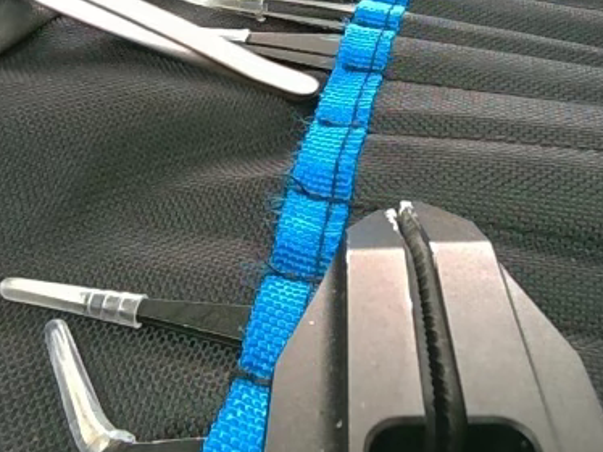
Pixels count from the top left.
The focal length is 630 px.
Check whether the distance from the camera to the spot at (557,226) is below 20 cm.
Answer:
Yes
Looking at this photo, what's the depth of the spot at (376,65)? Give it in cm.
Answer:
15.2
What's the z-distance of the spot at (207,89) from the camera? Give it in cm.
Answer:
14.5
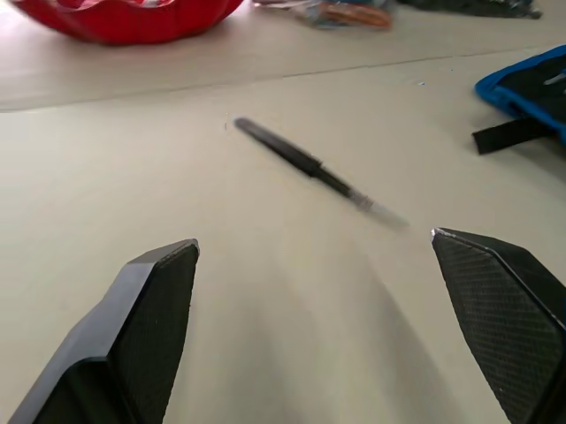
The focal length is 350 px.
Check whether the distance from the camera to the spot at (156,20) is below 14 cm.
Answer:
No
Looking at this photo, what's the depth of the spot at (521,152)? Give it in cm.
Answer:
19.8
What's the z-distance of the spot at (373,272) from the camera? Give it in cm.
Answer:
13.9
